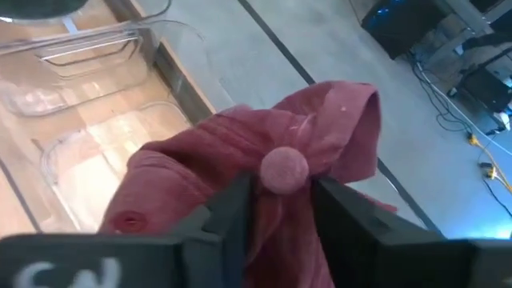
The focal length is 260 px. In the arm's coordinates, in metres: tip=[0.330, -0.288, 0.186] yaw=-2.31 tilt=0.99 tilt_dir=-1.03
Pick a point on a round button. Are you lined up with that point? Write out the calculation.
Round button: pixel (285, 170)
Where the gripper would land if lowered vertically: (279, 188)
Offset right in the picture ≈ -0.006 m (as if seen from straight overhead; perspective puts the point's pixel right of the landing spot)
Offset up in the picture ≈ 0.000 m
Picture right, in the arm's axes = (cos(yaw), sin(yaw)) = (cos(-2.31), sin(-2.31)) = (-0.674, -0.739)
Picture up, in the arm's axes = (-sin(yaw), cos(yaw)) = (0.739, -0.674)
Move = offset right * picture right + offset up * picture up = -0.006 * (-0.674, -0.739) + 0.000 * (0.739, -0.674) = (0.004, 0.004) m
Goal = tip + move = (0.330, -0.288) + (0.004, 0.004) = (0.334, -0.284) m
Distance to move = sqrt(0.004^2 + 0.004^2) = 0.006 m
Lined up (within 0.02 m)? 0.006 < 0.02, so yes
